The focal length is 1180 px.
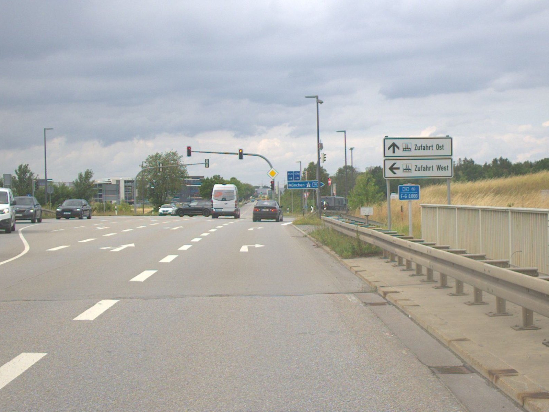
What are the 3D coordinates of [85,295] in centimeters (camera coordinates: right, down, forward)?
(-287, 136, 1791)

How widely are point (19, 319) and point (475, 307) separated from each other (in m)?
5.66

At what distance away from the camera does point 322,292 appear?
1867cm

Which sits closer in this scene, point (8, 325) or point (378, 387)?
point (378, 387)

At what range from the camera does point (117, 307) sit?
16026 millimetres

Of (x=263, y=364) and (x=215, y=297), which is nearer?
(x=263, y=364)

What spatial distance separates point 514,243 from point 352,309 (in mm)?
3010

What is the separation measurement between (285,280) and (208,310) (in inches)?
226

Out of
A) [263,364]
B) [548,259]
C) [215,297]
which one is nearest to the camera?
[263,364]

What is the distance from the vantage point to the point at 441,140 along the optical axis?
2900cm

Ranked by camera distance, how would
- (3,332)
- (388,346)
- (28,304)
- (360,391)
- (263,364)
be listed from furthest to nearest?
(28,304)
(3,332)
(388,346)
(263,364)
(360,391)

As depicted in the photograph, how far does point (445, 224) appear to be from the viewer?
23.7 meters

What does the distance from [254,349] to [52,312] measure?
4583mm

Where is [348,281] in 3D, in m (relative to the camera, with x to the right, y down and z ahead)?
(1.32, 1.34, 21.14)

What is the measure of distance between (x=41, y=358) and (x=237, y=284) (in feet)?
31.3

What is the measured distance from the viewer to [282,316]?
15017mm

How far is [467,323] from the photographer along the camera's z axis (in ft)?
42.5

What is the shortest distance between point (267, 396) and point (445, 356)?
2.72m

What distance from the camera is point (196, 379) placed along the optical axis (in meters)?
9.71

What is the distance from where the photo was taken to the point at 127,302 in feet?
55.1

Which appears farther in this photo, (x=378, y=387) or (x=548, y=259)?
(x=548, y=259)

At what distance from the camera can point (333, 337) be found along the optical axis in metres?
12.5

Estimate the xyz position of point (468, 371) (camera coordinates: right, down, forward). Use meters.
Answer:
(1.66, 1.41, 10.07)
